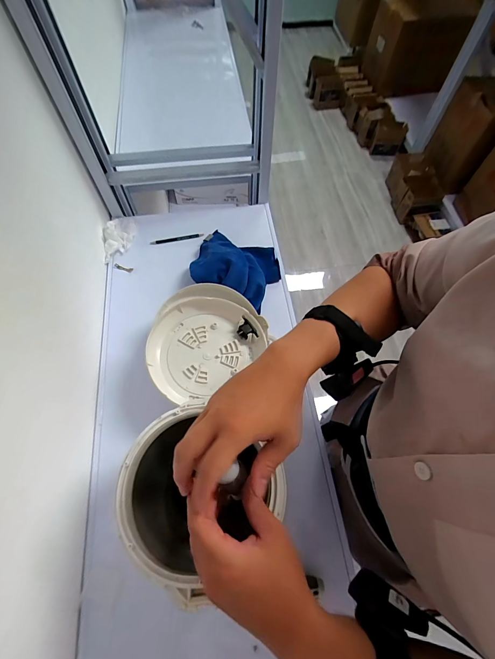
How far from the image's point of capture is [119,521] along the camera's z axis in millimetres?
352

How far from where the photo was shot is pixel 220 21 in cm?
132.4

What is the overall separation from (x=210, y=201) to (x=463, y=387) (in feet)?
6.62

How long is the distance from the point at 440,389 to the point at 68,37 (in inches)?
81.58

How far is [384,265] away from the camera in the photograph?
398mm

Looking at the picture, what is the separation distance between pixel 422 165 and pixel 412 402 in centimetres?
247.9

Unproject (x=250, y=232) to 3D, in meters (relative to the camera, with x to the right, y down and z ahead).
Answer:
(0.009, -0.294, 0.934)

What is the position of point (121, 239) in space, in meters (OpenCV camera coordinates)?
(-0.303, -0.218, 0.745)

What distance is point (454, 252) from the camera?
32.0 cm

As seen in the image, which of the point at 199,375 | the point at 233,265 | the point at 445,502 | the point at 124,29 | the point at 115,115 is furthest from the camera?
the point at 115,115

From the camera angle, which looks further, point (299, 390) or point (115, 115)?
point (115, 115)

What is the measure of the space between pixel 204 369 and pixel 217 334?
0.07 m

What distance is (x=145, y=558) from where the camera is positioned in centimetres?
33.1

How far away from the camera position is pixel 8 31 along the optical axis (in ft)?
1.51

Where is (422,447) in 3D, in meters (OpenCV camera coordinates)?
(0.162, 0.109, 0.285)

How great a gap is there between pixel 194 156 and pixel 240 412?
718mm

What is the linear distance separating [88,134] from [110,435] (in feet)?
2.01

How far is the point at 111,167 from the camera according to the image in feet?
2.43

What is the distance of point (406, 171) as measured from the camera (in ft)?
7.21

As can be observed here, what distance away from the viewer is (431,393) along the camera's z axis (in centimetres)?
27.8

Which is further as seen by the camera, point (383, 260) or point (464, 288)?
point (383, 260)

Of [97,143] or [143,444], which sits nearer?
[143,444]

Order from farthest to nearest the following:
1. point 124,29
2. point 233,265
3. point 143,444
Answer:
point 124,29 → point 233,265 → point 143,444
